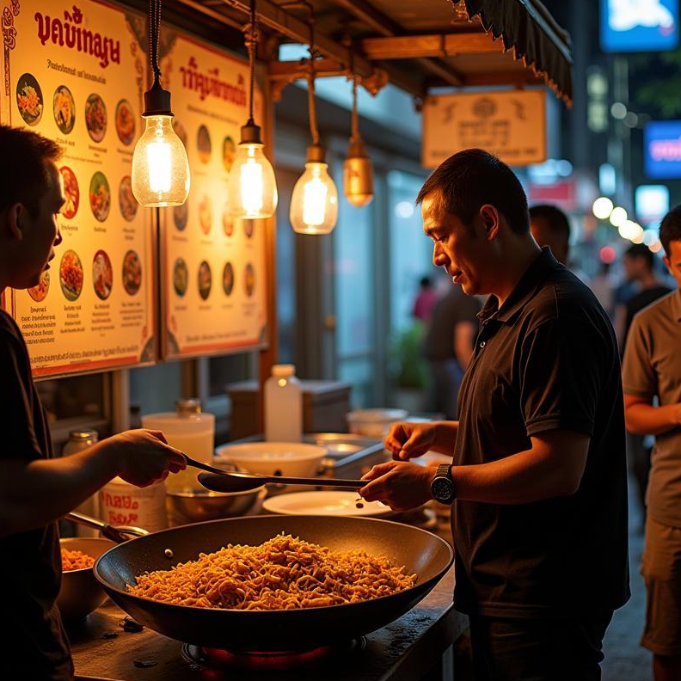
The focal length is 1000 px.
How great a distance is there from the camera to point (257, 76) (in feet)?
17.5

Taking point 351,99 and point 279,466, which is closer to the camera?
point 279,466

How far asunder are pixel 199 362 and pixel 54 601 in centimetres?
469

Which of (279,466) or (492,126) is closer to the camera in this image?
(279,466)

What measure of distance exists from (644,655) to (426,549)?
142 inches

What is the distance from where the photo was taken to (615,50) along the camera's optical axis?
15.5m

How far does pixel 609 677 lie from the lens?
569 centimetres

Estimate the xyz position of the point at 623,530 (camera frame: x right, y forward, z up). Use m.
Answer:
(0.82, 2.85, -0.55)

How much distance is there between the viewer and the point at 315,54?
4.76 metres

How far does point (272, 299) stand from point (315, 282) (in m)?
5.93

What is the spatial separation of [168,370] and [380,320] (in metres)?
7.54

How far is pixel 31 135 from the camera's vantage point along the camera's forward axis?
7.21 ft

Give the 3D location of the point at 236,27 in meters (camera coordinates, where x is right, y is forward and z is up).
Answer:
(-0.53, 5.09, 1.57)

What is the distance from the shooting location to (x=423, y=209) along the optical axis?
9.48ft

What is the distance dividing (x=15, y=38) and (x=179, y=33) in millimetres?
1240

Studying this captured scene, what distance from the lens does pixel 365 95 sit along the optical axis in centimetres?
1200

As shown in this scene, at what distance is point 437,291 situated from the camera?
15468mm

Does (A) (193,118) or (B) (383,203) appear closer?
(A) (193,118)

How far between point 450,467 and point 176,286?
2.28m

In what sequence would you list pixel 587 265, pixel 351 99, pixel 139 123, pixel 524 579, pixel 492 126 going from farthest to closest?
pixel 587 265
pixel 351 99
pixel 492 126
pixel 139 123
pixel 524 579

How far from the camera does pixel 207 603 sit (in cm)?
259

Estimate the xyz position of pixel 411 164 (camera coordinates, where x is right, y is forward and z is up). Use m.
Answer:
(1.10, 15.52, 2.72)

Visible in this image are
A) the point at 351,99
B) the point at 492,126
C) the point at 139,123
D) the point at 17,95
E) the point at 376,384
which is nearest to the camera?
the point at 17,95
